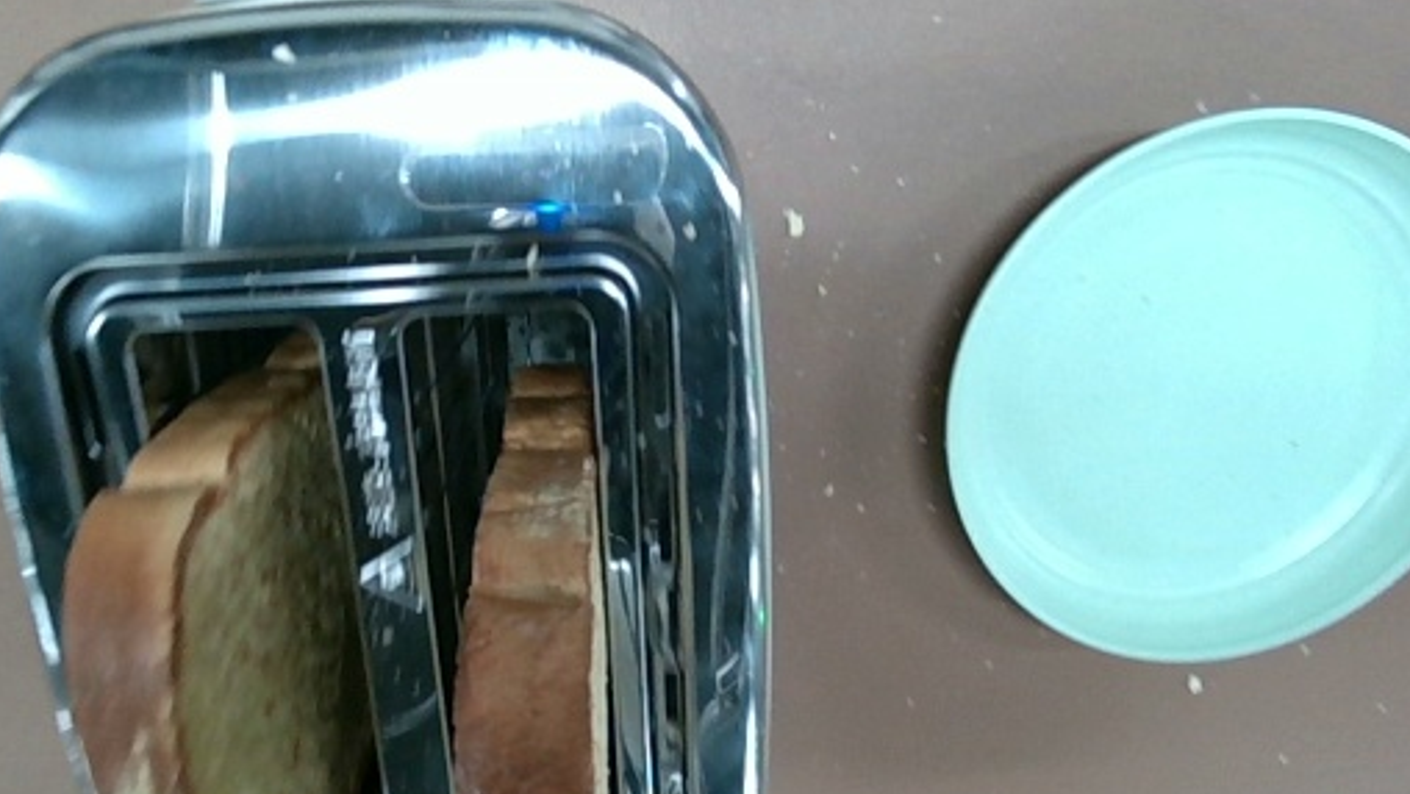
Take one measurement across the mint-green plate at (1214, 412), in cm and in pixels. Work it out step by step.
True size ≈ 19.8 cm
Edges: (1214, 117), (1214, 656)
Apparent size = 656 − 117 = 539 px
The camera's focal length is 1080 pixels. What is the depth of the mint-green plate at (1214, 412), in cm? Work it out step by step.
Distance from the camera = focal length × true size / apparent size = 1080 × 19.8 / 539 = 39.7 cm
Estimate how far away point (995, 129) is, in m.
0.365
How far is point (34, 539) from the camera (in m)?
0.214
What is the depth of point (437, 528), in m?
0.218
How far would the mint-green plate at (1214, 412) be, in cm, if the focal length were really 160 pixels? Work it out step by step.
Distance from the camera = focal length × true size / apparent size = 160 × 19.8 / 539 = 5.9 cm
